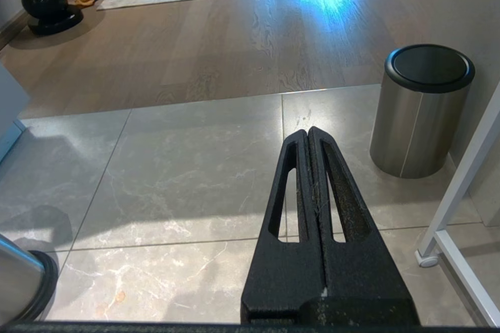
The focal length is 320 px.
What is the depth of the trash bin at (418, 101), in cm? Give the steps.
True size ≈ 36.4 cm
Opposite edges: (394, 175), (437, 44)
Size in pixels = √((437 - 394)² + (175 - 44)²) = 138 px
Depth = focal length × true size / size in pixels = 320 × 36.4 / 138 = 84.4 cm
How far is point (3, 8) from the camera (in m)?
1.80
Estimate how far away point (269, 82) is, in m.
1.28
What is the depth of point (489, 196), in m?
0.80
